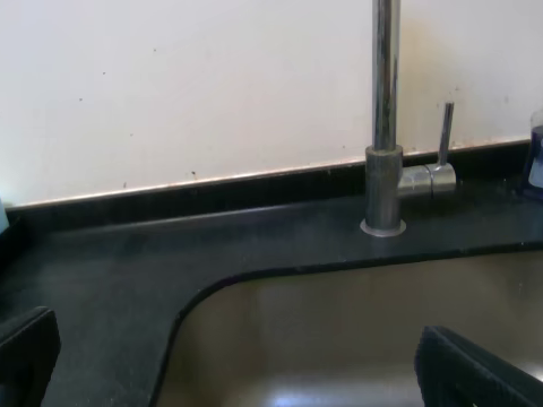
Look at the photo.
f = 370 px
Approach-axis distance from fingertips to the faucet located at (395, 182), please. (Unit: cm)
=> 27.3 cm
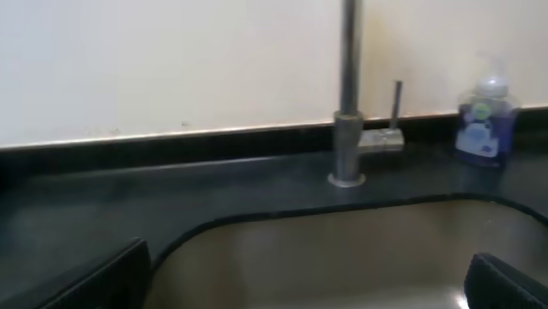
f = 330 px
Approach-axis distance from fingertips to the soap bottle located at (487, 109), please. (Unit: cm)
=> 34.1 cm
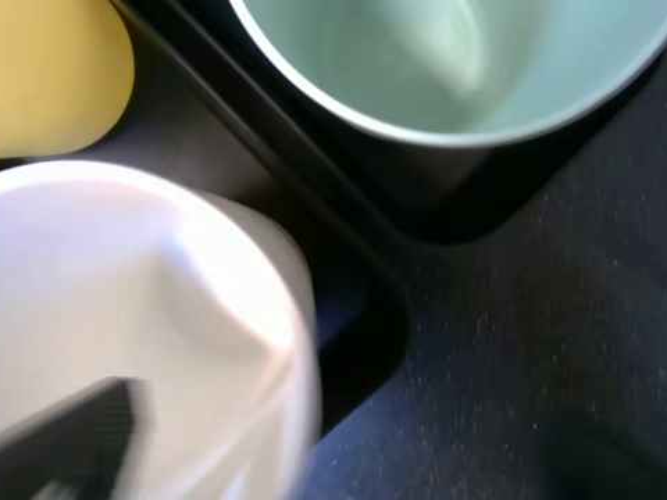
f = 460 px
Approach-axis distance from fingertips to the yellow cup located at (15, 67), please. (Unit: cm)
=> 1.8 cm
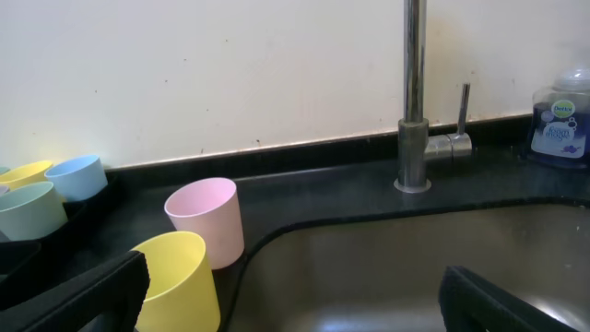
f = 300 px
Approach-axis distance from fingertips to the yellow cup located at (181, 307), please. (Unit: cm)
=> 7.4 cm
